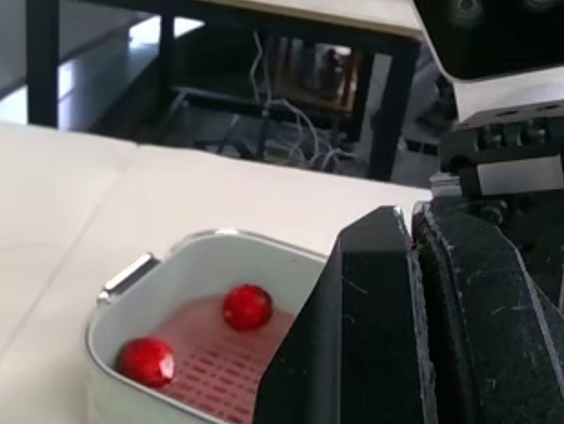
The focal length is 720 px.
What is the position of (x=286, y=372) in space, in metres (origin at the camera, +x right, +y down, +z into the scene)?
(0.001, 0.015, 0.067)

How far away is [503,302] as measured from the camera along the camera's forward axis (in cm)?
6.8

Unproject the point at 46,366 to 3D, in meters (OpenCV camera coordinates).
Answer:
(-0.134, 0.089, 0.430)

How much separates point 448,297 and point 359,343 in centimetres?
1.1

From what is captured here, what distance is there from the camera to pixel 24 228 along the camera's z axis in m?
0.557

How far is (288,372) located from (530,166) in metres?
0.102

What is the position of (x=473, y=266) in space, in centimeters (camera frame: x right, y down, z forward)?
(2.0, 0.6, 7.3)

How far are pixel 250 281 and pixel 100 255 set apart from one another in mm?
139

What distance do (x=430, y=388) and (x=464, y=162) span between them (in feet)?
0.359

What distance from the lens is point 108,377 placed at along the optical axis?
12.92 inches

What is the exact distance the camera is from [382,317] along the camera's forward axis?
0.068 m

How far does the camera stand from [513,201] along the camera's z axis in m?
0.156

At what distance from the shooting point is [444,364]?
6.5cm

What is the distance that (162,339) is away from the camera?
1.358 ft

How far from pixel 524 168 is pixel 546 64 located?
26 mm

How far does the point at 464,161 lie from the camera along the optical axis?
16.3 centimetres

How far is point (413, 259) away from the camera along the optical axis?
77mm
